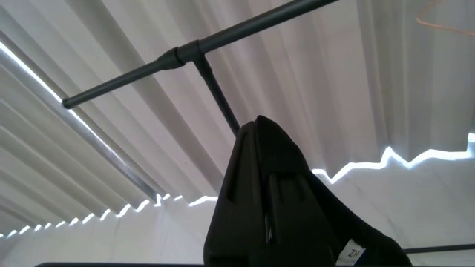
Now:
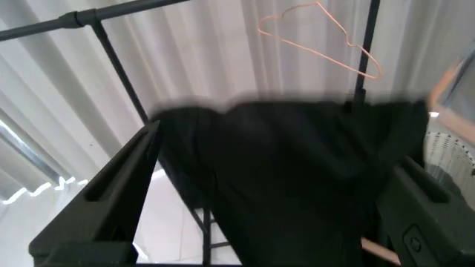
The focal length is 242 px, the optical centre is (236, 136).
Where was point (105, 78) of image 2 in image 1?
[195, 100]
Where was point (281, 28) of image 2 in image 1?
[411, 12]
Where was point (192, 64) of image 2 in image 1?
[288, 74]
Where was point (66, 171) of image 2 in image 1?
[162, 189]
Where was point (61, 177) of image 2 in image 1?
[158, 194]
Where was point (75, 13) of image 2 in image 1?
[175, 50]
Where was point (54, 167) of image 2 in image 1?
[152, 186]
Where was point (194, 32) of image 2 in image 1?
[291, 37]
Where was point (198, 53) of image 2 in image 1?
[295, 60]
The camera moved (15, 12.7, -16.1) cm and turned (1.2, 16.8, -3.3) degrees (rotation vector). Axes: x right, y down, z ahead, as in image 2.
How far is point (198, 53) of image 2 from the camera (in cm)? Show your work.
In image 1: (295, 60)
Lens distortion: small
With the camera's turn undone = (295, 60) rotated by (-1.2, -16.8, 3.3) degrees = (227, 69)
Shift in x = 227 - 198 = 29 px
Pixels from centre = 227 - 236 = -9 px
Depth = (focal length * move right - pixels from centre * move ahead) / shift = (242 * 15 - (-9) * (-16.1)) / 29 = (3630 - 144.9) / 29 = 3485.1 / 29 = 120.2 cm
